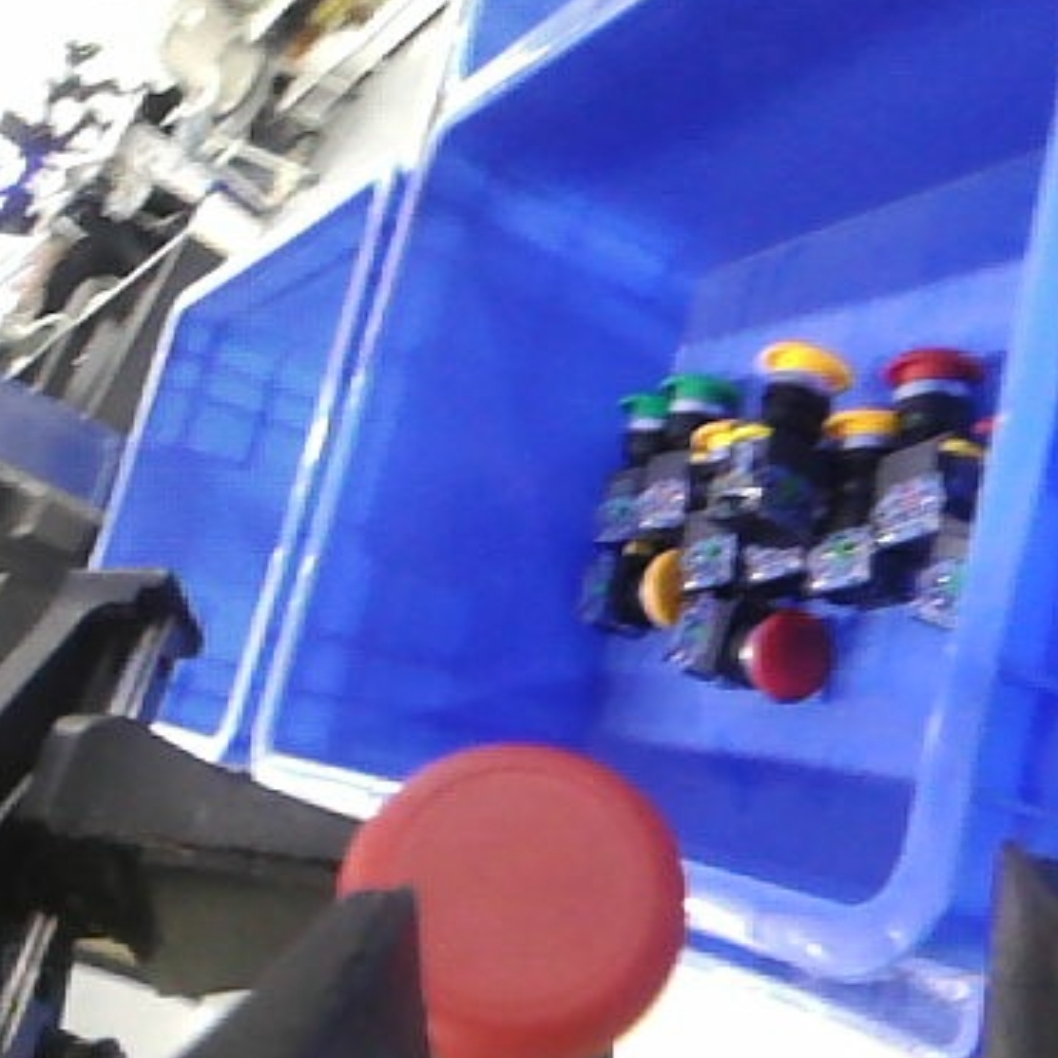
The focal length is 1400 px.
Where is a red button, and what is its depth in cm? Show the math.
Position in the image: (543, 868)
Edges: (449, 759), (609, 1045)
Apparent size = sqrt((609 - 449)^2 + (1045 - 759)^2) = 328 px
Physical size ≈ 3.8 cm
Depth = focal length * physical size / apparent size = 1400 * 3.8 / 328 = 16.2 cm
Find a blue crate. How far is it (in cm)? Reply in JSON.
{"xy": [249, 380], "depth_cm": 109.5}
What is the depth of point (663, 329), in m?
0.744
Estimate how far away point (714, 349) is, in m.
0.721
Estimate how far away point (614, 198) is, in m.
0.692
